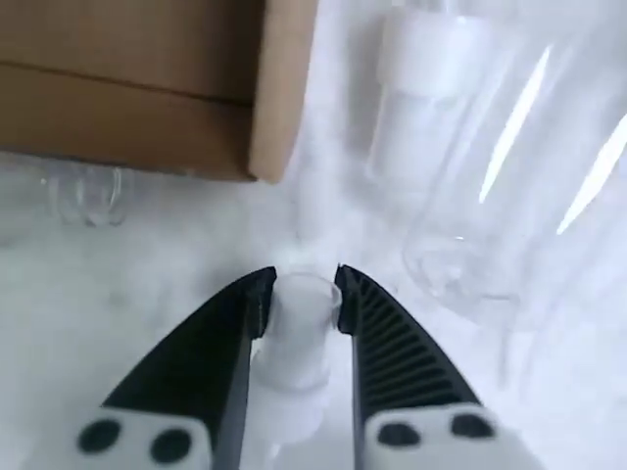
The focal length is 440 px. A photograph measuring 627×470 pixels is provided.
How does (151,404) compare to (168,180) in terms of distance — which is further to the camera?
(168,180)

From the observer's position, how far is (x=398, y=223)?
5.97 inches

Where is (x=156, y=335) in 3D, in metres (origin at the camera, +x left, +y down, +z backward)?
(0.063, 0.038, -0.168)

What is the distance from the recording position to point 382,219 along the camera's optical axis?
0.495ft

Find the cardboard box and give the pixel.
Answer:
(148,98)

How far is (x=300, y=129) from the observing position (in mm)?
138

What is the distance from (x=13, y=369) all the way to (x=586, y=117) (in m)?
0.226

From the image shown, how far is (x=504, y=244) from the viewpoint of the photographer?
0.156m

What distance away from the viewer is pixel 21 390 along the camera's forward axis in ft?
0.589

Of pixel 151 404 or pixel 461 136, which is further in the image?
pixel 461 136

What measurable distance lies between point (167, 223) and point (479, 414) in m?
0.112

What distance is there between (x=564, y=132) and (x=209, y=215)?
0.117m

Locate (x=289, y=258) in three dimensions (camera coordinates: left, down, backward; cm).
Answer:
(1.2, 0.8, -15.5)

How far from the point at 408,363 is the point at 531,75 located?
9.3cm

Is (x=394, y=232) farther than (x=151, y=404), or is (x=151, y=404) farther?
(x=394, y=232)

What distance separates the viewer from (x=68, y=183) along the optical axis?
0.143m

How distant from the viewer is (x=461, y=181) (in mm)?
146

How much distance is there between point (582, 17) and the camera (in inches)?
4.85
